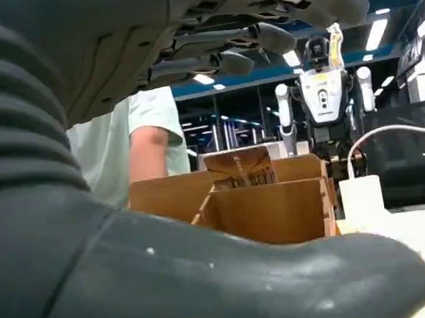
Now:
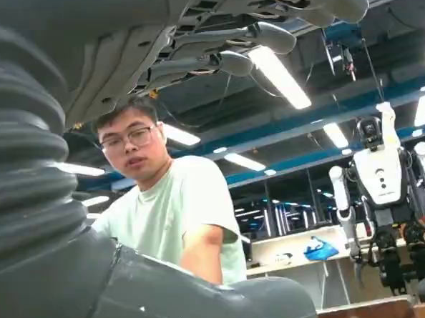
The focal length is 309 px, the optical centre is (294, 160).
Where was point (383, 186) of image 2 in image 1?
[324, 106]
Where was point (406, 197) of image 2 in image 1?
[343, 117]
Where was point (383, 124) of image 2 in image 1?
[330, 45]
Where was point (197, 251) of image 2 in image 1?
[143, 149]
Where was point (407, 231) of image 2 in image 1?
[340, 148]
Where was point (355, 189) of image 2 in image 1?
[299, 107]
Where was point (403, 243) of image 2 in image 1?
[336, 159]
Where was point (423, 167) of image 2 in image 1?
[362, 91]
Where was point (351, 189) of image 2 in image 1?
[295, 107]
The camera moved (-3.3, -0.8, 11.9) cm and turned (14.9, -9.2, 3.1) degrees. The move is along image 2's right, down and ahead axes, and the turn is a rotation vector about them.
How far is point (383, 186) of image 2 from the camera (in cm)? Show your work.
In image 1: (324, 106)
Lens distortion: small
Without the rotation = (324, 106) rotated by (-14.9, 9.2, -3.1) degrees = (374, 184)
Shift in x = 374 - 383 = -9 px, too small to triangulate
Depth by eye ≈ 217.2 cm
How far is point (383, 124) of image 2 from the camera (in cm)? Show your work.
In image 1: (330, 45)
Lens distortion: small
Without the rotation = (330, 45) rotated by (-14.9, 9.2, -3.1) degrees = (374, 125)
Shift in x = 374 - 383 = -9 px, too small to triangulate
Depth by eye ≈ 233.2 cm
